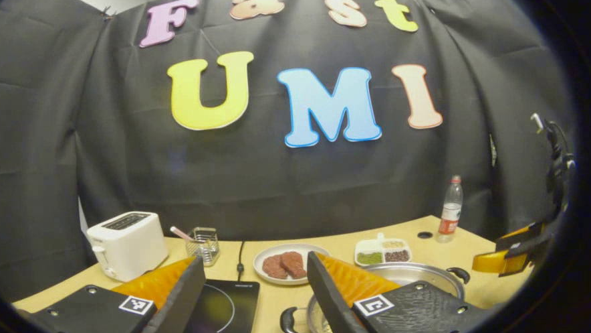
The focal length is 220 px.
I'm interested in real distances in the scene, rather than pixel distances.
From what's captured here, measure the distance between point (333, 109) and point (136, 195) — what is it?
899 millimetres

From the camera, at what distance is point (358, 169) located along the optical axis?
820 millimetres

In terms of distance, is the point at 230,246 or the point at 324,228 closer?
the point at 230,246

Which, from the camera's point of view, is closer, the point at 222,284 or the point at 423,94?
the point at 222,284

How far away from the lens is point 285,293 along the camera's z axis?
448 millimetres

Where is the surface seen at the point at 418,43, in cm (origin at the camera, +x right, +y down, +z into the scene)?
(70.2, -69.5, 81.6)

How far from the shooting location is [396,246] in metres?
0.591

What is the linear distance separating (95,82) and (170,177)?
2.335 feet

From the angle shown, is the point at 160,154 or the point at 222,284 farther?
the point at 160,154

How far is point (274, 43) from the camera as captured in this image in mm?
752

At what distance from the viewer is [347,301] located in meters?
0.087

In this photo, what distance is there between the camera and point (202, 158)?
74.2cm

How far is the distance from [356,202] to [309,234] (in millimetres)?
234

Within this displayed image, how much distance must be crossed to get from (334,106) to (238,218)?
0.614 meters

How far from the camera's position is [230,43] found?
2.403ft

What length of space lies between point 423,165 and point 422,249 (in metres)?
0.445

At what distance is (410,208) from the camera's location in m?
0.849

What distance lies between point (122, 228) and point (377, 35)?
1.301 meters

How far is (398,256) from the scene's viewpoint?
53.2cm

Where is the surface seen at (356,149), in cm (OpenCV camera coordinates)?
(24.2, -7.3, 81.4)

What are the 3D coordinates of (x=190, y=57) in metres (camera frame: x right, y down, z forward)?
(-0.423, -0.523, 0.711)
